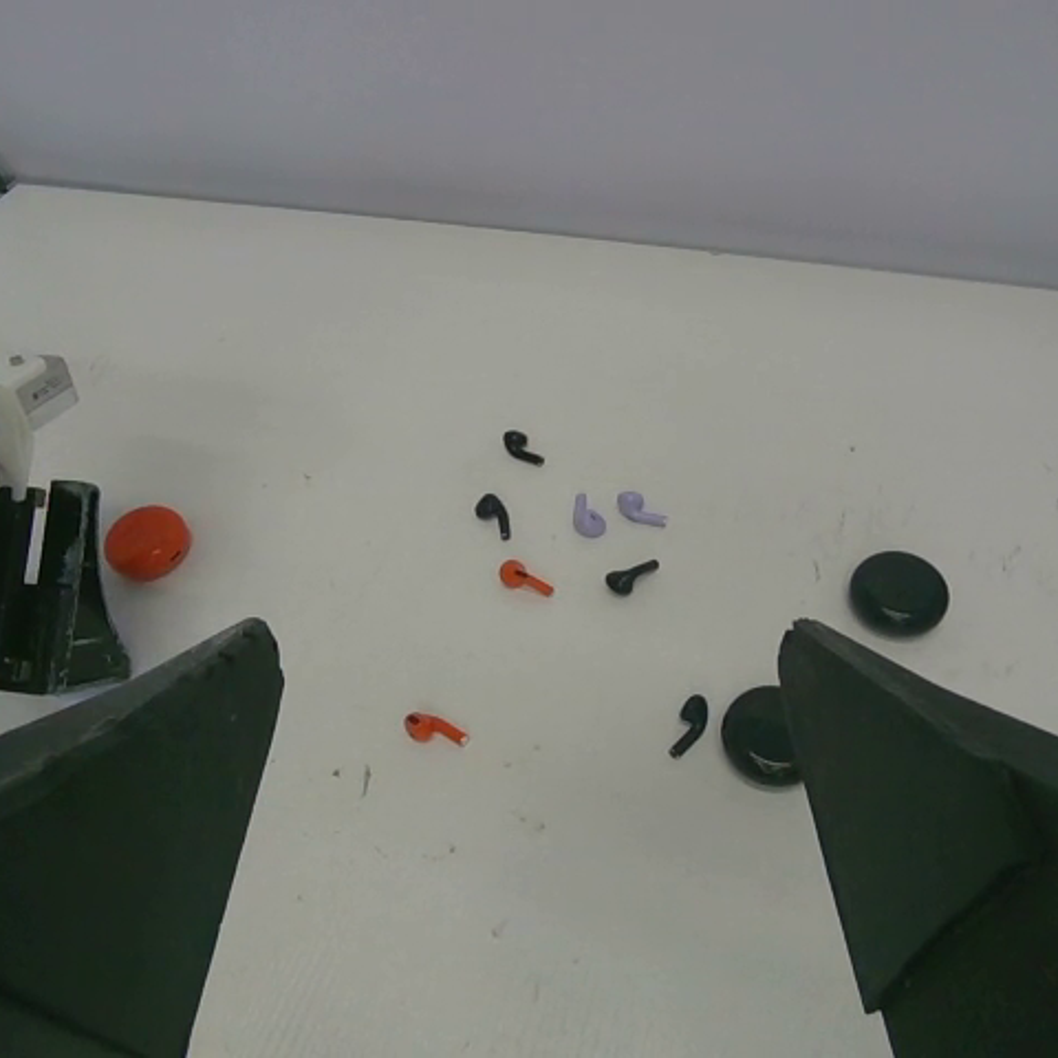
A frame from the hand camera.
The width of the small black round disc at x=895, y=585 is 4.8 cm.
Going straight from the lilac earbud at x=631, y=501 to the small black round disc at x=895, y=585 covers 15.3 cm.
